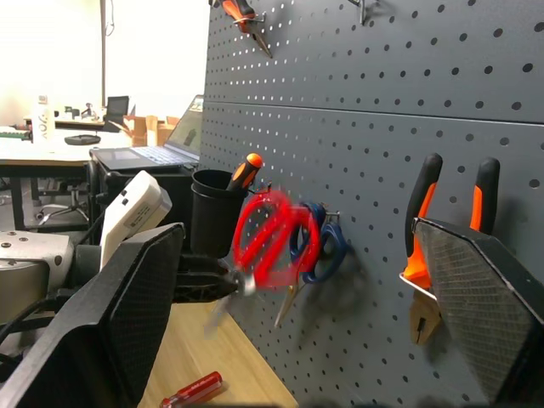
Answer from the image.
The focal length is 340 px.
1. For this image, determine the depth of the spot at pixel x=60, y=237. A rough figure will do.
The depth of the spot at pixel x=60, y=237 is 26 centimeters.
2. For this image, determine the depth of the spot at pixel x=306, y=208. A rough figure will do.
The depth of the spot at pixel x=306, y=208 is 35 centimeters.
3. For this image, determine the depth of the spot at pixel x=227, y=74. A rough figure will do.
The depth of the spot at pixel x=227, y=74 is 57 centimeters.
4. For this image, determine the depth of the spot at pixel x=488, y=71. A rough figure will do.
The depth of the spot at pixel x=488, y=71 is 23 centimeters.
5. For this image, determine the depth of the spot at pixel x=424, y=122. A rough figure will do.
The depth of the spot at pixel x=424, y=122 is 27 centimeters.
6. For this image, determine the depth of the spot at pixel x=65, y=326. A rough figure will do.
The depth of the spot at pixel x=65, y=326 is 6 centimeters.
